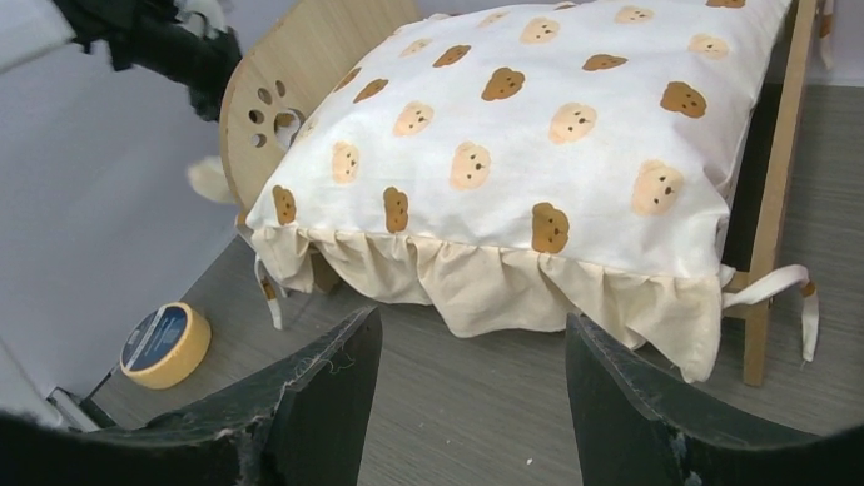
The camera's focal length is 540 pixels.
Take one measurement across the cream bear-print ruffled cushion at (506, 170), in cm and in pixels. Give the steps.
Real span ≈ 31.5 cm
Edges: (471, 334), (542, 5)
Span in the image = √((542 − 471)² + (334 − 5)²) = 337 px
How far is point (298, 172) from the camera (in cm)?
52.0
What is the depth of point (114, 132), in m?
0.733
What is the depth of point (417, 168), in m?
0.444
